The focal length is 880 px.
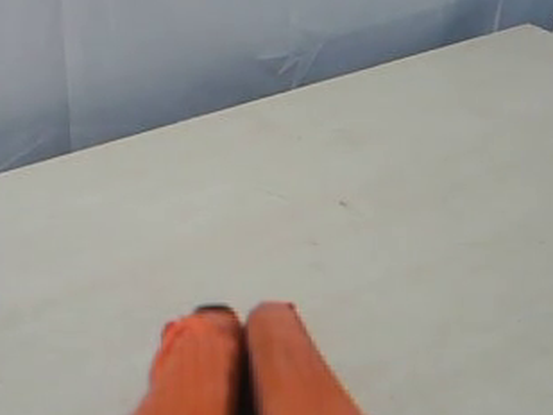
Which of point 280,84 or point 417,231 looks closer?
point 417,231

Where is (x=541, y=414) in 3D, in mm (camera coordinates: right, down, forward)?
(155, 120, 542)

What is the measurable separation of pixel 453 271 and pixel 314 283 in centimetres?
10.5

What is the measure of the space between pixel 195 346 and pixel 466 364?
19.28 inches

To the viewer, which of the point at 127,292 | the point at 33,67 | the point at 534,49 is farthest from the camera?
the point at 534,49

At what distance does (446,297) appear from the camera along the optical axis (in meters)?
0.623

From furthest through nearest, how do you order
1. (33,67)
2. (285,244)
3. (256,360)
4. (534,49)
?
1. (534,49)
2. (33,67)
3. (285,244)
4. (256,360)

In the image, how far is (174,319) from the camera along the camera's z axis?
1.894ft

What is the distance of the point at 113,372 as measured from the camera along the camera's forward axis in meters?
0.533

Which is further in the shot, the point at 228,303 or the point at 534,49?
the point at 534,49

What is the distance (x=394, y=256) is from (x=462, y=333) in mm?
86

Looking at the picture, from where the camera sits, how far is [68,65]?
29.61 inches

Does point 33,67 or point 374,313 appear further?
point 33,67

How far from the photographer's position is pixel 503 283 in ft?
2.103

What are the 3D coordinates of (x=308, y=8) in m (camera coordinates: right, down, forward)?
(0.033, -0.202, 0.881)

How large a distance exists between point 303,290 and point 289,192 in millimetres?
123

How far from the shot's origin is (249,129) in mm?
799

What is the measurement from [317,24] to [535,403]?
18.90 inches

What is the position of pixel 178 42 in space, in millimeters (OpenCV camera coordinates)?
(-92, -154, 808)

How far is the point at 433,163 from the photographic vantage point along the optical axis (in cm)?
77.1

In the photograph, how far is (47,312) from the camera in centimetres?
57.0

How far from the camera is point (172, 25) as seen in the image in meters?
0.795

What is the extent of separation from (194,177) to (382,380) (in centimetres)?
25.1
